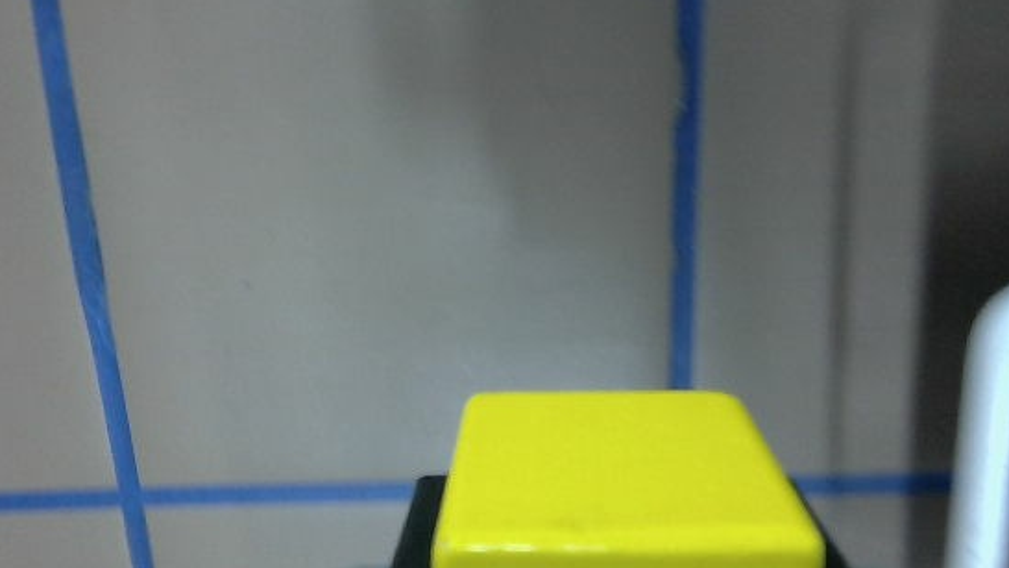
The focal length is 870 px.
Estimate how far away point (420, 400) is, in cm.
35.9
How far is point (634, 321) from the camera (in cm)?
34.6
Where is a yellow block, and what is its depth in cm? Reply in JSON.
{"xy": [629, 543], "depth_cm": 11.0}
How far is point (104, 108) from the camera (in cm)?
32.2
